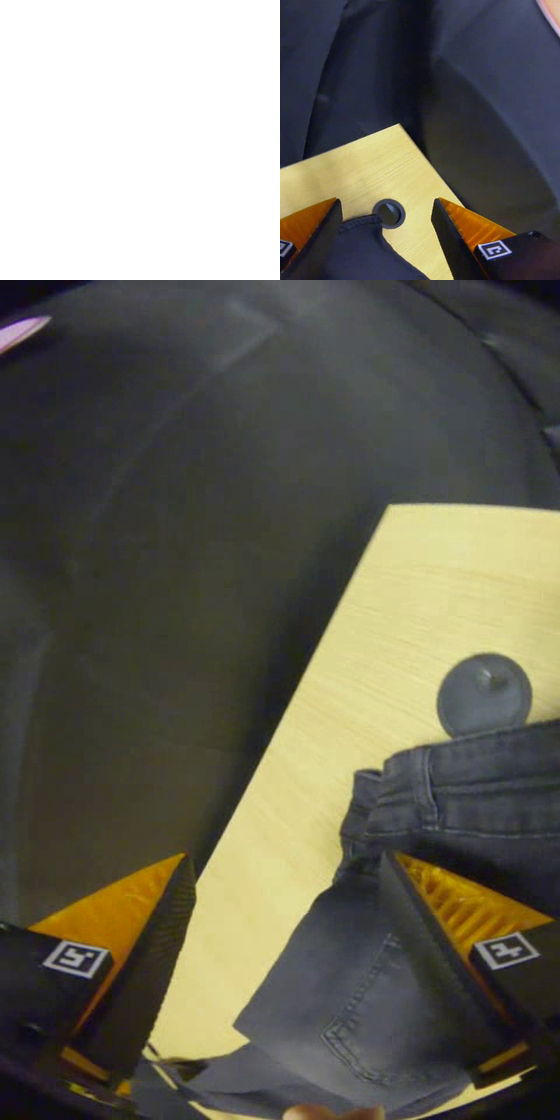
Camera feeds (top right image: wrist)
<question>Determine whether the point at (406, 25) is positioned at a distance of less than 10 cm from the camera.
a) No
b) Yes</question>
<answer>a</answer>
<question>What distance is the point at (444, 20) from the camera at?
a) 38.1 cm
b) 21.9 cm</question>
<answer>b</answer>
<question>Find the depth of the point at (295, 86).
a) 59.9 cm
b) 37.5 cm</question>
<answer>b</answer>
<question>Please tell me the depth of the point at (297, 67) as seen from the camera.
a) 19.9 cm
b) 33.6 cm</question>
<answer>b</answer>
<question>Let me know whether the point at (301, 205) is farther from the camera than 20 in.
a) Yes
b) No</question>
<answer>b</answer>
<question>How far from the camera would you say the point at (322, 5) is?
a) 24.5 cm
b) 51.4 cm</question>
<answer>a</answer>
